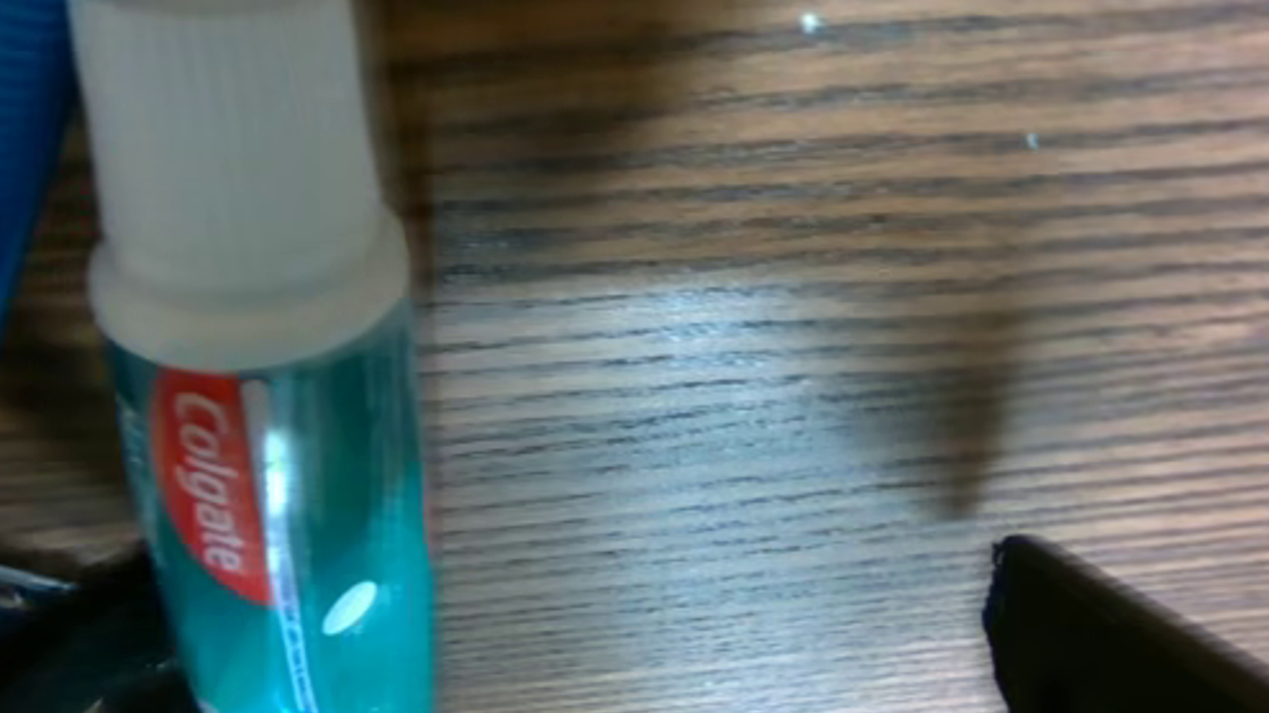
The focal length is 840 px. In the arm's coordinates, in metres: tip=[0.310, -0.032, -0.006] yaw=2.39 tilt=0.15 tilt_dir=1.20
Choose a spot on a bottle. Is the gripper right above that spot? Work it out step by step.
Bottle: pixel (252, 255)
Going straight down, the gripper lands at: (600, 531)
Error right in the picture: about -0.024 m
Error up in the picture: about 0.051 m
Picture right, in the arm's axes = (cos(yaw), sin(yaw)) = (cos(2.39), sin(2.39)) = (-0.731, 0.683)
Picture up, in the arm's axes = (-sin(yaw), cos(yaw)) = (-0.683, -0.731)
Move = error right * picture right + error up * picture up = -0.024 * (-0.731, 0.683) + 0.051 * (-0.683, -0.731) = (-0.017, -0.054) m
Target = tip + move = (0.310, -0.032) + (-0.017, -0.054) = (0.293, -0.086) m
Length of the move = sqrt((-0.017)^2 + (-0.054)^2) = 0.057 m
Lined up (within 0.02 m)? 0.057 >= 0.02, so no
